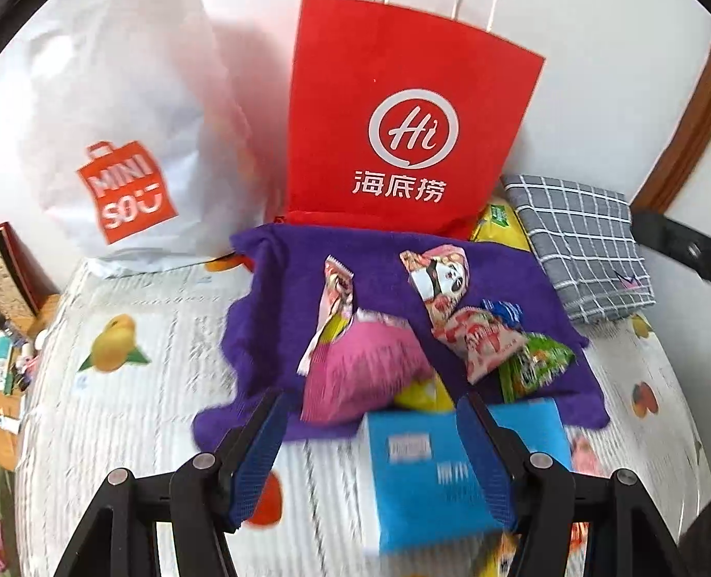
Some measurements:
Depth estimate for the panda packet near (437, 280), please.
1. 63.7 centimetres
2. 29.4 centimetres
2.
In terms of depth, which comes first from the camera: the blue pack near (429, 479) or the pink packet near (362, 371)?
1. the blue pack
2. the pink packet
1.
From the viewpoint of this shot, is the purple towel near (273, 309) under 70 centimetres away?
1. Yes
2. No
1.
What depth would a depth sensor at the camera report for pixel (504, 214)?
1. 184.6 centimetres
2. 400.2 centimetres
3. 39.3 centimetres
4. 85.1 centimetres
3.
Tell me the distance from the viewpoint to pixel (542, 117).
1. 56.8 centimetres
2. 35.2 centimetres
2.
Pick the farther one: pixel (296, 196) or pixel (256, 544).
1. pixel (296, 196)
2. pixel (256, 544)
1.
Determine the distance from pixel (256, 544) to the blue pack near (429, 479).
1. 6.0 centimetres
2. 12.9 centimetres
2.
